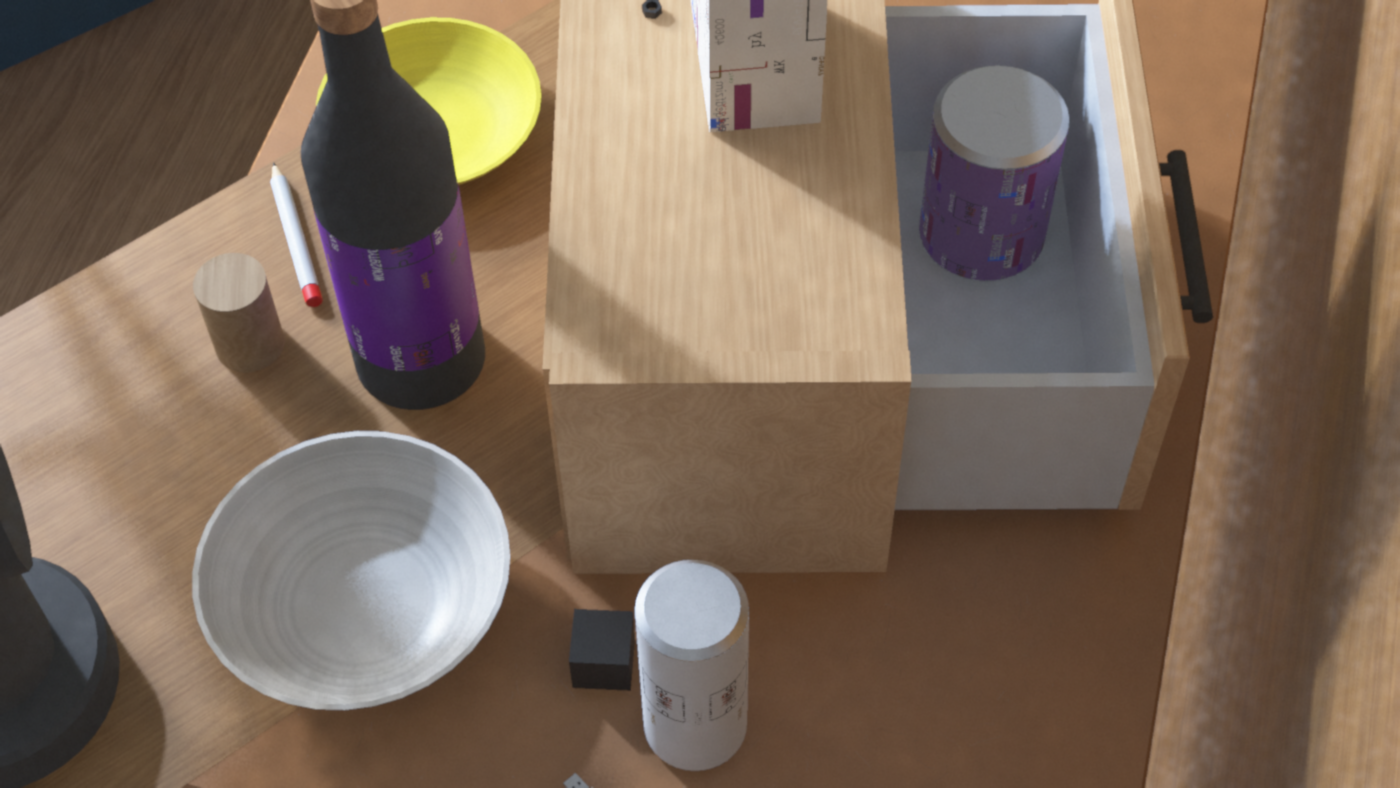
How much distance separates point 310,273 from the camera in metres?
1.238

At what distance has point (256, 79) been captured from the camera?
87.44 inches

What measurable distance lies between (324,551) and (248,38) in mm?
1240

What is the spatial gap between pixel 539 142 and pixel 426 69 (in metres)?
0.092

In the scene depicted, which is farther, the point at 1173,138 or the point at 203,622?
the point at 1173,138

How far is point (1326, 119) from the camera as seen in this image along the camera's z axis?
1500 millimetres

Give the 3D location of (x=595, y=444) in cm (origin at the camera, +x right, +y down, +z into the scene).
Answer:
(-5.1, 2.5, 102.6)

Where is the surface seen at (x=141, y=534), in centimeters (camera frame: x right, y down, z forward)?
(-30.7, 7.7, 115.3)

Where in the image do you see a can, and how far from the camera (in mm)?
(992,172), 1130 mm

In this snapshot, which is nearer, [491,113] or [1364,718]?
[1364,718]

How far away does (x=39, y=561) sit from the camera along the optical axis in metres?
1.105

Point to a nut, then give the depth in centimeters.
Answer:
[651,13], 110.7 centimeters

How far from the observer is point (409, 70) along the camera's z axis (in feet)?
4.357

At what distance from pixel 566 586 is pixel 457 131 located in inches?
12.93

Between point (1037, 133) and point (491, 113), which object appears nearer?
point (1037, 133)

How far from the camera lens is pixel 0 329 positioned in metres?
1.230

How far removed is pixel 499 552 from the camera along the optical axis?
3.605ft

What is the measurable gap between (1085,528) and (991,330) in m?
0.128

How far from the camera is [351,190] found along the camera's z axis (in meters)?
1.037
